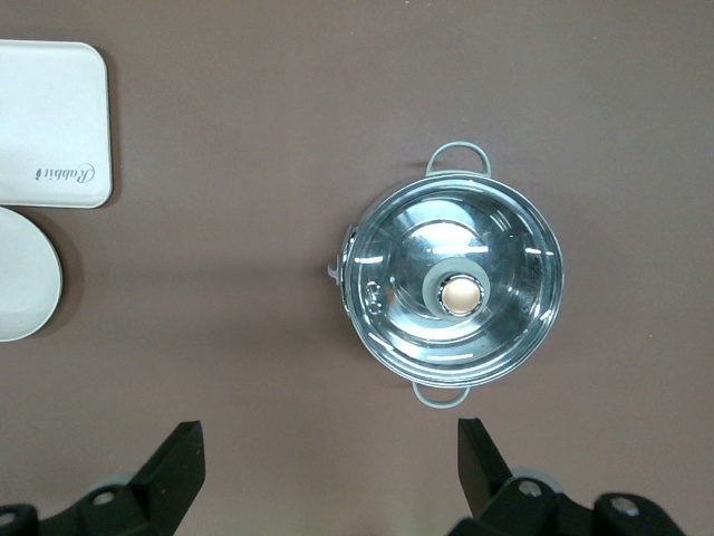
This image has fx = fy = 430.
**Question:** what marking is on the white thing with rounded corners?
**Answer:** it has the word "rabbit" printed on it in grey, upside down from this view.

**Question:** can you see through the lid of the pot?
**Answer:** yes, the lid is see-through.

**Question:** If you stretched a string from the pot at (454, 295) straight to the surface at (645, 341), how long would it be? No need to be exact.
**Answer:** 37 cm

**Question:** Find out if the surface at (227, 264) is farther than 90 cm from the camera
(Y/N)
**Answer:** N

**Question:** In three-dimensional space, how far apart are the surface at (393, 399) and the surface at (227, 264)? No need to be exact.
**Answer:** 32 cm

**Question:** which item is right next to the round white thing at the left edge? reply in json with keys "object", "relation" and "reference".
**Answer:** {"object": "white rectangular item with rounded corners", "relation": "next to", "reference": "round white thing"}

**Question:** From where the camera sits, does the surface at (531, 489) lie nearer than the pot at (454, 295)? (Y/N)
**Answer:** Y

